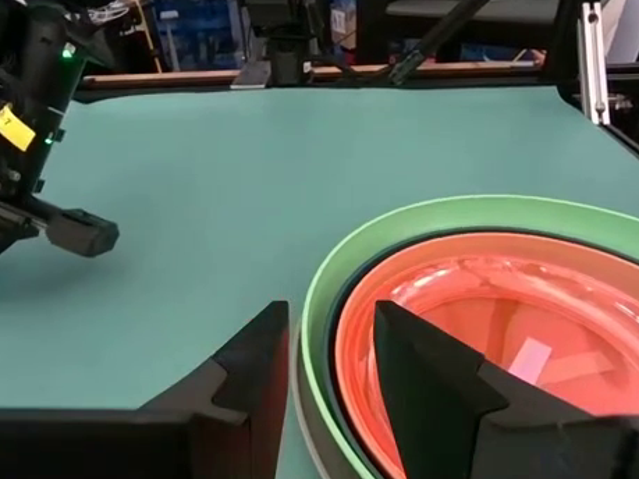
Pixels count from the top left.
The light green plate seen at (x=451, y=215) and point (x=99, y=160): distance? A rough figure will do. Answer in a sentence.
The light green plate seen at (x=451, y=215) and point (x=99, y=160) are 0.37 meters apart.
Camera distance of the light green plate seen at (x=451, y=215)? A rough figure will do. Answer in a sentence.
The light green plate seen at (x=451, y=215) is at a depth of 0.31 meters.
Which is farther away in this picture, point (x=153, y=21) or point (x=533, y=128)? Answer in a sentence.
From the camera's viewpoint, the farther of point (x=153, y=21) and point (x=533, y=128) is point (x=153, y=21).
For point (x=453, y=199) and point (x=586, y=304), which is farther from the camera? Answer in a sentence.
Between point (x=453, y=199) and point (x=586, y=304), the more distant from the lens is point (x=453, y=199).
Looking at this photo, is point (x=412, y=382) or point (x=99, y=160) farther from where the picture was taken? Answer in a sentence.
Checking point (x=412, y=382) against point (x=99, y=160), the farther from the camera turns out to be point (x=99, y=160).
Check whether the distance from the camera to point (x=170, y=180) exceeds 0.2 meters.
Yes
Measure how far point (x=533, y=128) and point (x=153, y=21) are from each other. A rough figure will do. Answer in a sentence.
Point (x=153, y=21) lies at a distance from point (x=533, y=128) of about 2.15 meters.
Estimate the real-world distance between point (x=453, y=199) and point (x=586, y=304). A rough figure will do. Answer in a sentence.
Taking depth into account, point (x=453, y=199) and point (x=586, y=304) are 0.10 meters apart.
